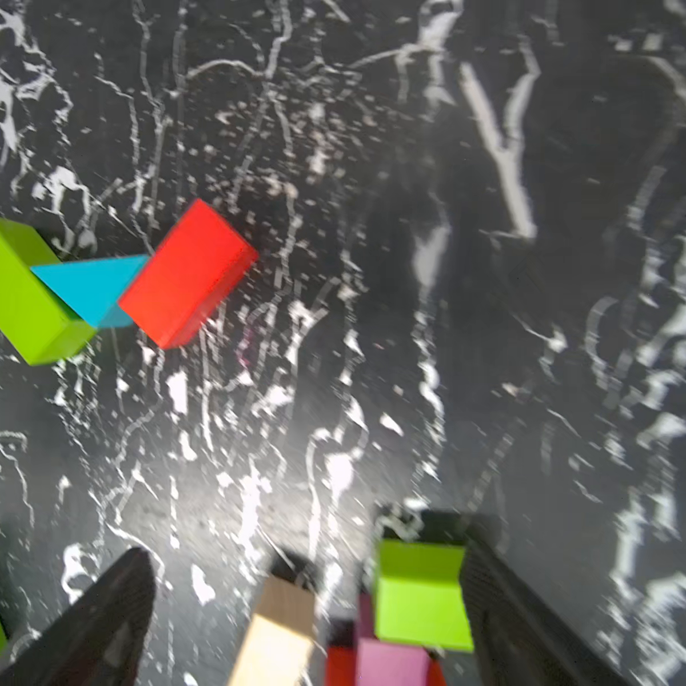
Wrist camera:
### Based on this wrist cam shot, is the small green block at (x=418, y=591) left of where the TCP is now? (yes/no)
No

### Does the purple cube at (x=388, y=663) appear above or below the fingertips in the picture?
Below

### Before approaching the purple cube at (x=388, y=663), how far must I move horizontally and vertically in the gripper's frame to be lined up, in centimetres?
Right 3.0cm, down 11.1cm

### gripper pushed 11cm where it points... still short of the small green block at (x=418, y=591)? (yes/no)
No

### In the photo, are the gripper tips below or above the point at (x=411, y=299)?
Below

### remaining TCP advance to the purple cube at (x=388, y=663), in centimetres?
3.5cm

